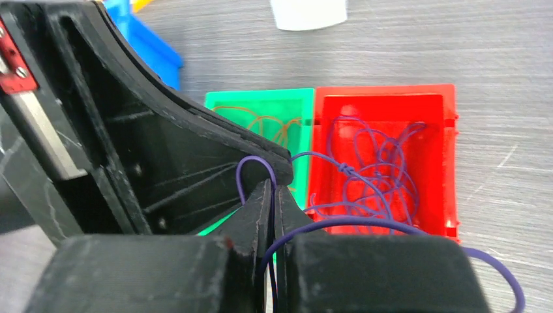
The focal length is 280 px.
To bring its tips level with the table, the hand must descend 19.2 cm.
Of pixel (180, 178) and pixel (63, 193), pixel (63, 193) is higher.
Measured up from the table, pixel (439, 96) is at 7.6 cm.
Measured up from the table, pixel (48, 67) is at 28.5 cm.
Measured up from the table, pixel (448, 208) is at 7.8 cm.
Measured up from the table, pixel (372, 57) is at 0.0 cm.
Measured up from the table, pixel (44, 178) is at 27.4 cm.
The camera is 33.4 cm above the table.
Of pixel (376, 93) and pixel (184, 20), pixel (184, 20) is lower.
